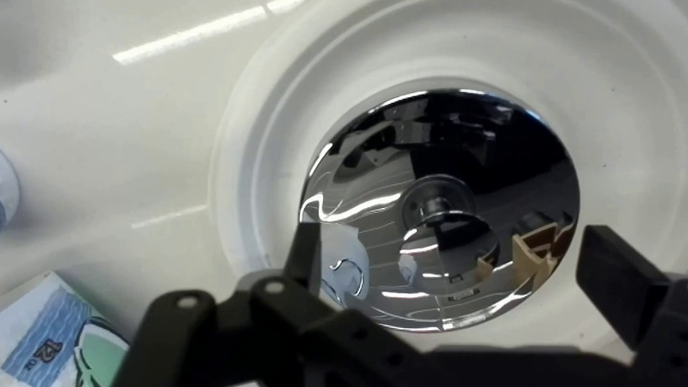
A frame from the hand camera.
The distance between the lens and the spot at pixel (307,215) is 22.7 cm.
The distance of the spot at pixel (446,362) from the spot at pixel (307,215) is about 14.6 cm.
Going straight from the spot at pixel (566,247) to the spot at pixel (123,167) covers 21.0 cm.
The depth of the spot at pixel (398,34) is 19.1 cm.
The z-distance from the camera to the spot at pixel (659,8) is 17.2 cm.
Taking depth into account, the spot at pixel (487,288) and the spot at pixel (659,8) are 14.0 cm apart.
